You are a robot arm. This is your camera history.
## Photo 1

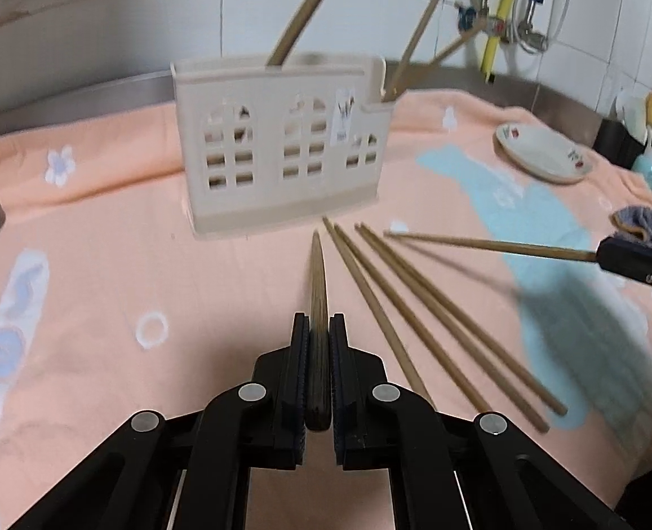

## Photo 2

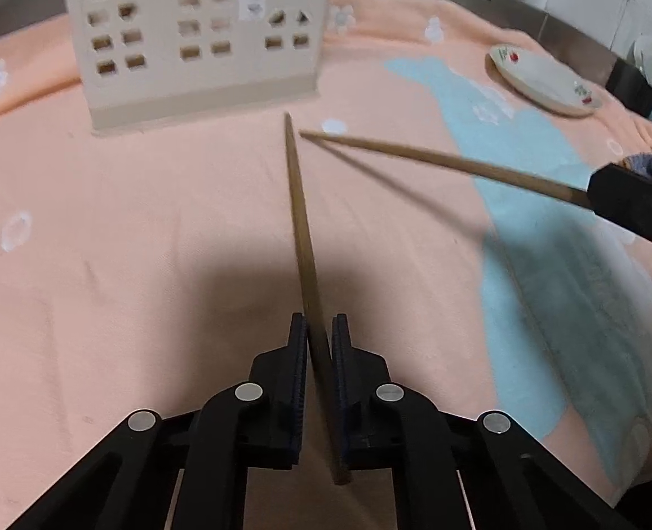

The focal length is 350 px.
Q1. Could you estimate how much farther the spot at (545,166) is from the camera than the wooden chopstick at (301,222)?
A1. 0.081 metres

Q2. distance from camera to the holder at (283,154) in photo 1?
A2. 0.267 metres

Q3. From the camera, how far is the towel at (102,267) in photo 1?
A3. 0.251 metres

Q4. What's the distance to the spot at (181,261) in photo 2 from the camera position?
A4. 0.159 metres

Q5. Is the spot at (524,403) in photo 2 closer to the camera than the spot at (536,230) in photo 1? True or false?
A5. true

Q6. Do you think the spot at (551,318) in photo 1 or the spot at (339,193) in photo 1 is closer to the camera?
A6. the spot at (551,318) in photo 1

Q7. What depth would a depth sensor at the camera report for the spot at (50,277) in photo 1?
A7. 0.234 metres

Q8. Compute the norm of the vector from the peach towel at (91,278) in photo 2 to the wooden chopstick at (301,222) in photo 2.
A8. 0.114 metres

